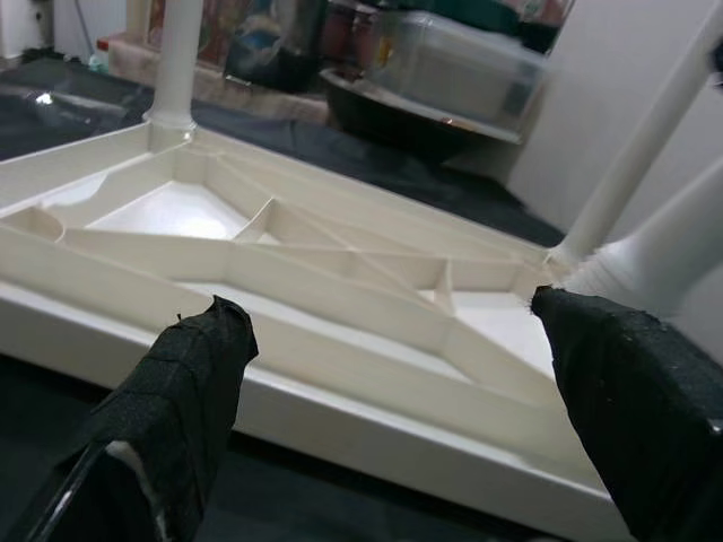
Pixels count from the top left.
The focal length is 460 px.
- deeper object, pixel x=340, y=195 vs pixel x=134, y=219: pixel x=340, y=195
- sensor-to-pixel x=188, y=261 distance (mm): 293
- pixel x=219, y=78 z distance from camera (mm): 1005
